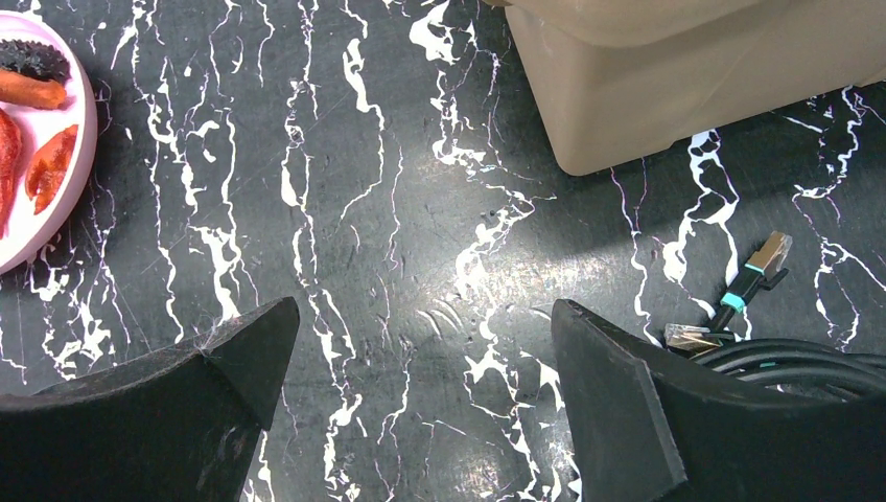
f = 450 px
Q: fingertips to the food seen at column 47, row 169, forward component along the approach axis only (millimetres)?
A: 156mm in the pointing direction.
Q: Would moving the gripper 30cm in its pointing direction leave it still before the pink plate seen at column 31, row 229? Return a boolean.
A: false
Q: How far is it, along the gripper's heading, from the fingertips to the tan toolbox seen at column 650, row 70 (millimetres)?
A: Something like 53mm.
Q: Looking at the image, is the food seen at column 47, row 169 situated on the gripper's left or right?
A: Hmm, left.
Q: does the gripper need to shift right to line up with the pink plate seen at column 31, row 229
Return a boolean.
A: false
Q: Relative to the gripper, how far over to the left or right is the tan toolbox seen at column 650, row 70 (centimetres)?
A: Best guess: 7.4cm to the right.
